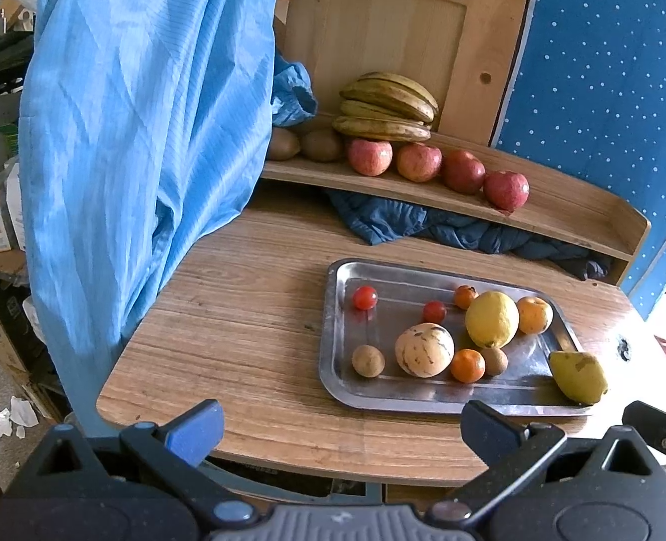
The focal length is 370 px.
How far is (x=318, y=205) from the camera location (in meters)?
0.556

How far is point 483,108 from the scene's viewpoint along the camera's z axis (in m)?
0.515

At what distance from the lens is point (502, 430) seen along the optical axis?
96 millimetres

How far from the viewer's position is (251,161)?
0.459m

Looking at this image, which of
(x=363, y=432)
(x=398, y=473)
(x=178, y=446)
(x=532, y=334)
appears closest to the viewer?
(x=178, y=446)

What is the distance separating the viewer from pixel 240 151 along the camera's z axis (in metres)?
0.416

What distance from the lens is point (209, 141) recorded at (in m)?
0.397

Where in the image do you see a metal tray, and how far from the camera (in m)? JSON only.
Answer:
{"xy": [339, 285], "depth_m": 0.402}

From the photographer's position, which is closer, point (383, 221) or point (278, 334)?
point (278, 334)

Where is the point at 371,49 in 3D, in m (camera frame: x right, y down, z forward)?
(0.056, -0.335, 0.486)

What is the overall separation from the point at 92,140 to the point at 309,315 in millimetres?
267

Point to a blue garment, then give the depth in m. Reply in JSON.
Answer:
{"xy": [139, 131], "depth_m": 0.266}

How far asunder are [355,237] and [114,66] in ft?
1.196

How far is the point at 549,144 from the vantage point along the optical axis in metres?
0.526

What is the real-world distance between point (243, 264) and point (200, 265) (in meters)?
0.050

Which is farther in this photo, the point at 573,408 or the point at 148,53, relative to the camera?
the point at 573,408

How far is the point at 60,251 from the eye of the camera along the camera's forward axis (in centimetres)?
26.9

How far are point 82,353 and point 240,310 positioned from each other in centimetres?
17.0

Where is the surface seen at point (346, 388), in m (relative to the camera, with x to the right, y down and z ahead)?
(0.010, 0.093, 0.284)
